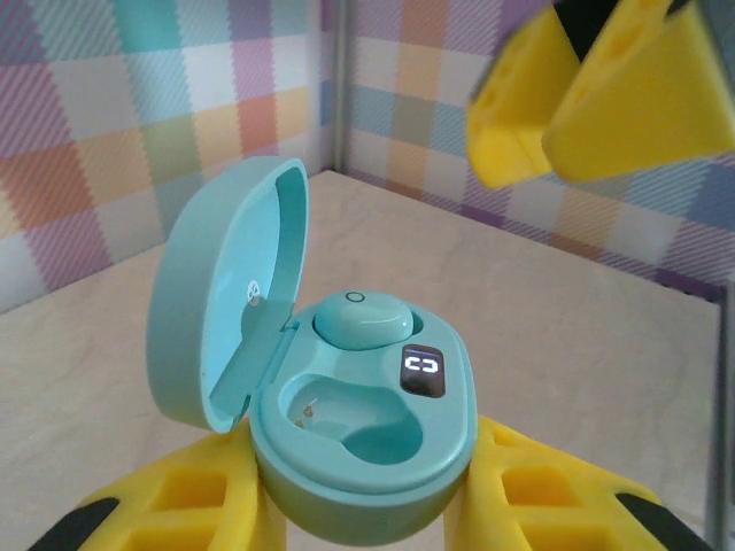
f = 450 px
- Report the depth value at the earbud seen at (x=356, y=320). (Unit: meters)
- 0.094 m.
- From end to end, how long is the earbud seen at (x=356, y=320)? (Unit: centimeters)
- 2.1 cm.
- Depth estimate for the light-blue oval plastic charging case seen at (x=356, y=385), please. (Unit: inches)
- 3.2 in.
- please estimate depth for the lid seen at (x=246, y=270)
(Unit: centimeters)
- 9.4 cm.
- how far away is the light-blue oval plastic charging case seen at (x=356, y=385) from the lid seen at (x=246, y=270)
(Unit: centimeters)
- 3.3 cm.
